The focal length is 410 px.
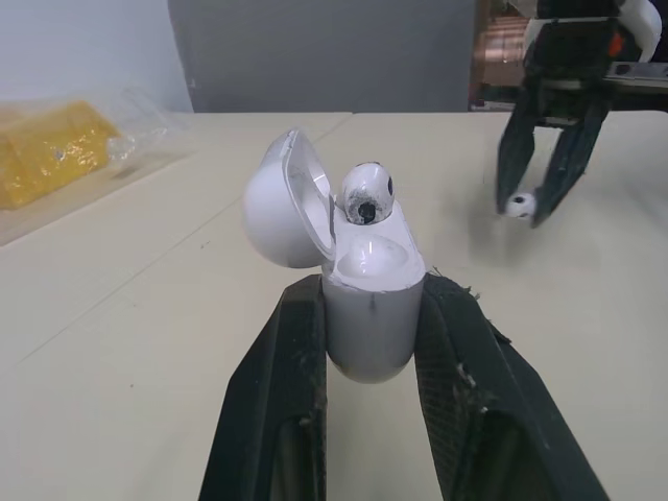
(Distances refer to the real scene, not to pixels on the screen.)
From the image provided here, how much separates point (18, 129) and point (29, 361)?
1.065 ft

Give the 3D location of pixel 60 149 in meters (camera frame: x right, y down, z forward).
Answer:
(-0.316, -0.118, 0.466)

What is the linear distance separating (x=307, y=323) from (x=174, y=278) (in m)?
0.247

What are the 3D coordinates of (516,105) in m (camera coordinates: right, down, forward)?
(0.107, -0.085, 0.237)

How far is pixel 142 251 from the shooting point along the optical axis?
1.090 feet

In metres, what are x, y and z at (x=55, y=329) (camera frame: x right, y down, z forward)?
(-0.174, 0.049, 0.253)

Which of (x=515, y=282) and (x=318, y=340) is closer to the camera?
(x=318, y=340)

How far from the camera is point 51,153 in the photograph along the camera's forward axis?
0.456 m

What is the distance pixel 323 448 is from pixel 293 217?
40mm

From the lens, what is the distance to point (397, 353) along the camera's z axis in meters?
0.083

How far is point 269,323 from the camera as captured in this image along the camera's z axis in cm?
7.4

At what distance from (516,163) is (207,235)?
0.798 feet

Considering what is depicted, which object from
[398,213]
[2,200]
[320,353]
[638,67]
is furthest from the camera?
[2,200]

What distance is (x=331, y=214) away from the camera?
0.092 meters

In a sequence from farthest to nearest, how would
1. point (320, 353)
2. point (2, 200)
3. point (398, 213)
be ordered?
point (2, 200) → point (398, 213) → point (320, 353)

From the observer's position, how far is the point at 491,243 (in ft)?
0.943

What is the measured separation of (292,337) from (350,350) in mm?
18

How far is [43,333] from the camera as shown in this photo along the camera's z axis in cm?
25.1

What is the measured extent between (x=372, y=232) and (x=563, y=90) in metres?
0.202

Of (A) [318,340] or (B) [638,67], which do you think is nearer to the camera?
(A) [318,340]

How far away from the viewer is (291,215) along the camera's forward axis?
0.250 ft

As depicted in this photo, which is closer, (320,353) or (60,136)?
(320,353)

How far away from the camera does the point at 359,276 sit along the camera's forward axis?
0.253ft
